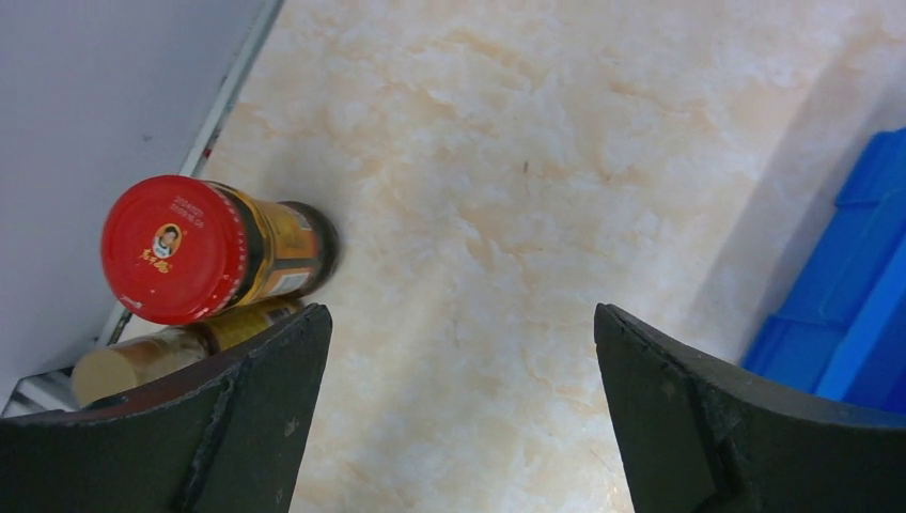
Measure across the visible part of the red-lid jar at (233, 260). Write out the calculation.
Actual span ≈ 13.0 cm
Edges: (103, 238), (328, 277)
Span in the image = √((328 − 103)² + (277 − 238)²) = 228 px
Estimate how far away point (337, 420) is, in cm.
33.2
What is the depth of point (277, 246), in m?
0.238
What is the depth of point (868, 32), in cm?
29.4
